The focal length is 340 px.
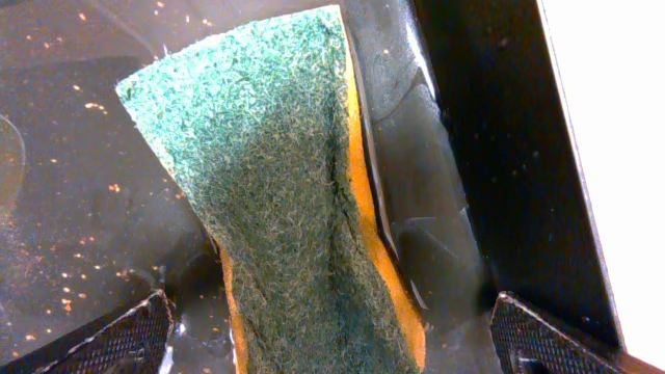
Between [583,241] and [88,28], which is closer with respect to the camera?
[583,241]

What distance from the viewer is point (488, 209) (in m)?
0.093

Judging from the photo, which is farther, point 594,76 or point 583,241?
point 594,76

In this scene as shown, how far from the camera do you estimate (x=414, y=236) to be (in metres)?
0.104

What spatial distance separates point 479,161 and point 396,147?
0.024m

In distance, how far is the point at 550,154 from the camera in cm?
6.5

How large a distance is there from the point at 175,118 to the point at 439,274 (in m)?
0.088

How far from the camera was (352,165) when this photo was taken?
3.71 inches

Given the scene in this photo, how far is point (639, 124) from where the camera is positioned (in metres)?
0.105

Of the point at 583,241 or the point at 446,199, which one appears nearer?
the point at 583,241

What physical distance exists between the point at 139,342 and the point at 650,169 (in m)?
0.158

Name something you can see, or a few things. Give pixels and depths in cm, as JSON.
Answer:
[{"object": "sponge", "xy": [271, 177], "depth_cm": 8.7}]

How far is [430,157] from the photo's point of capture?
4.01 inches

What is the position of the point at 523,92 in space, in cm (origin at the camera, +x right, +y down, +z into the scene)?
(3.8, -1.8, 6.6)

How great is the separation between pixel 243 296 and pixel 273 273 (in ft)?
0.035

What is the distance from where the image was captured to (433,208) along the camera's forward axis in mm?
103

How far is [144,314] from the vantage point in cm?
8.4

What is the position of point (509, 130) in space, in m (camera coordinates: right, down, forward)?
(0.040, -0.012, 0.074)
